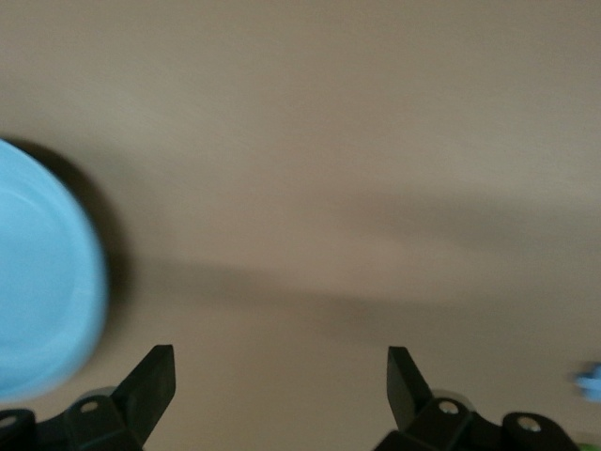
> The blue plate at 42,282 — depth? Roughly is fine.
28 cm.
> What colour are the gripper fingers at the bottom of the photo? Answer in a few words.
Black
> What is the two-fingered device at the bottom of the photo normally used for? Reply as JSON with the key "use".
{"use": "gripping and picking up objects"}
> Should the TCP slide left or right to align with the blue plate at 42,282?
Left.
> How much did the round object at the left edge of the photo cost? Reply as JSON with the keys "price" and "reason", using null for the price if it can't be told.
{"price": null, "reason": "The photo can't show what the object cost."}
